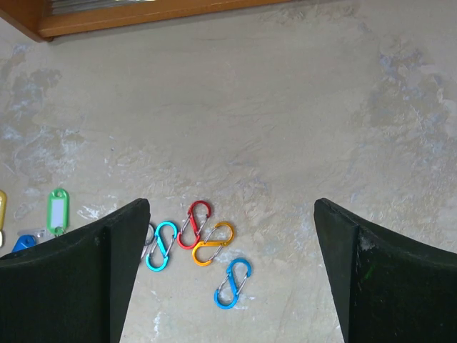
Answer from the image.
fingertips to the green-tagged key seen at 58,200 = 24.1 centimeters
